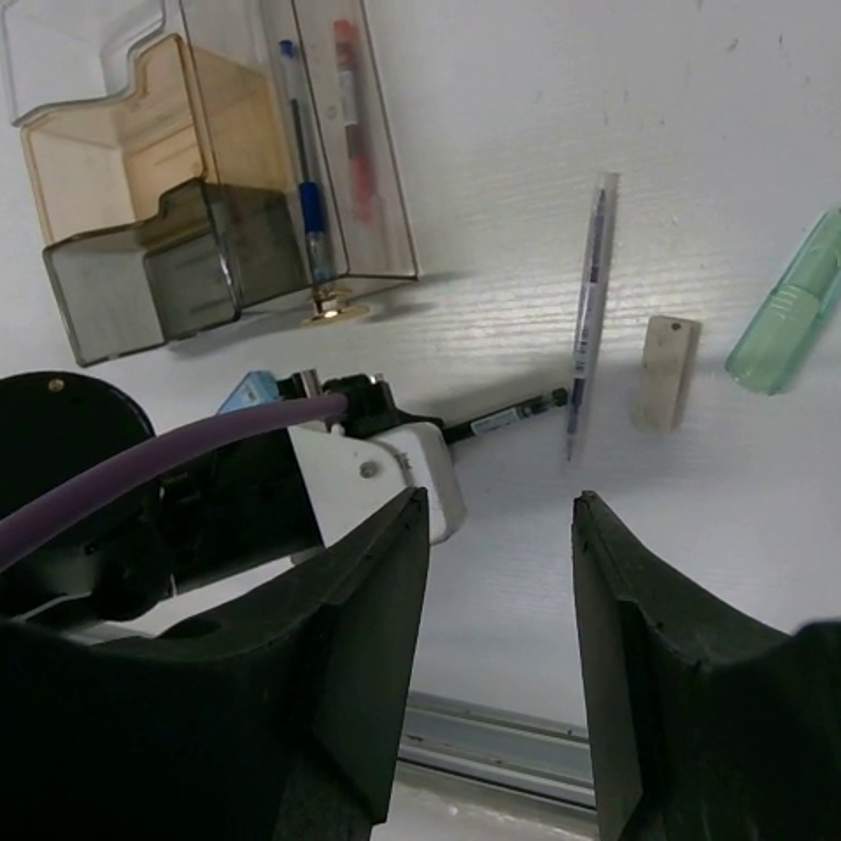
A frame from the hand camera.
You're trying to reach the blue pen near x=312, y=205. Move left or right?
Left, no doubt.
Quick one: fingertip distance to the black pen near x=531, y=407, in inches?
8.6 in away.
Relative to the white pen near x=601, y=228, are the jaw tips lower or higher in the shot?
The jaw tips are lower in the shot.
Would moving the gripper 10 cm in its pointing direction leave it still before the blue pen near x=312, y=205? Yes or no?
yes
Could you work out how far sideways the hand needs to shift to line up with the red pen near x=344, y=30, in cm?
10.0 cm left.
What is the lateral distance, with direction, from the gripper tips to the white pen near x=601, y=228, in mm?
42 mm right to line up with the white pen near x=601, y=228.
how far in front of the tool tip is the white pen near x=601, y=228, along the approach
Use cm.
Still 21.1 cm.
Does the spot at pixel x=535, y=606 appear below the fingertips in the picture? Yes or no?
Yes.
